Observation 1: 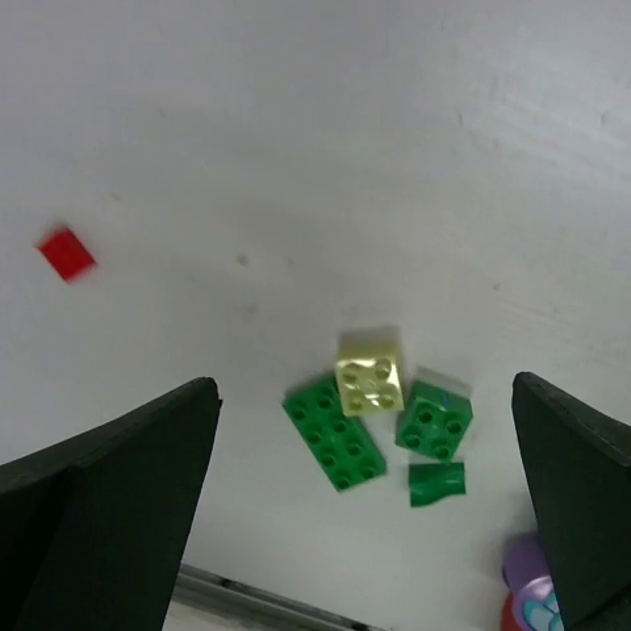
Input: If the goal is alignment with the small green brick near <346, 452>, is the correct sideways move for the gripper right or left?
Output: left
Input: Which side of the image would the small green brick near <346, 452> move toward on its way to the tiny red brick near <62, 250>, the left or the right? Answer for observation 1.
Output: left
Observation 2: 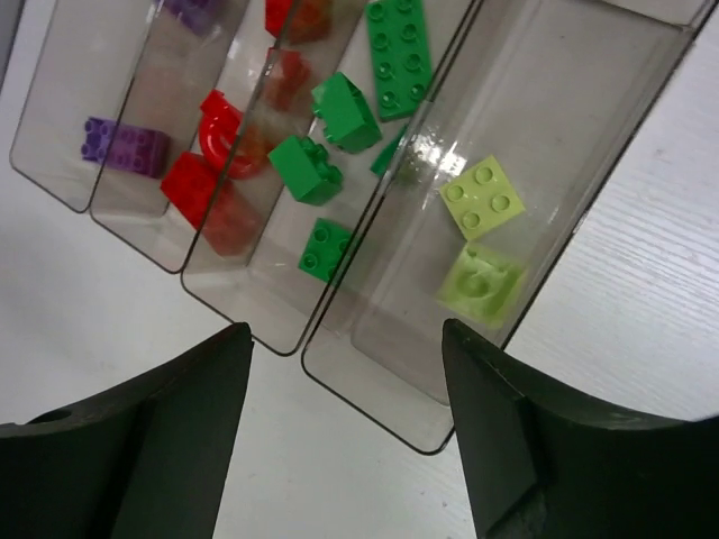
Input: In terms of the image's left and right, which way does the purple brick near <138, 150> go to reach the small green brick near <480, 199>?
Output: right
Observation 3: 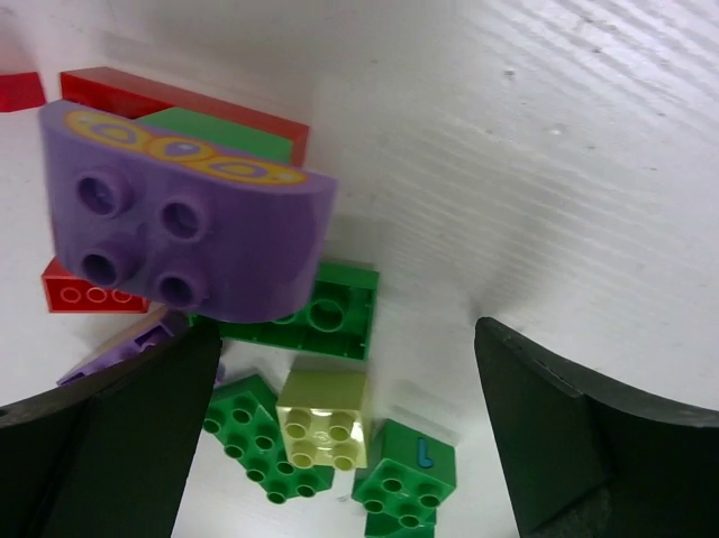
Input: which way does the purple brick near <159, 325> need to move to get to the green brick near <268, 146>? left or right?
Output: right
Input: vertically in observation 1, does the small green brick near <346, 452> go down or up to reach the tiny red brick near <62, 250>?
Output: up
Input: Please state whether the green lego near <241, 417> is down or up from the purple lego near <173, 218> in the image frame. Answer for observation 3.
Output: down
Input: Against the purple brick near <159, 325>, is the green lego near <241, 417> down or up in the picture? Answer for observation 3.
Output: down
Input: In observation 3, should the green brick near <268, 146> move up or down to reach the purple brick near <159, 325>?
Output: down
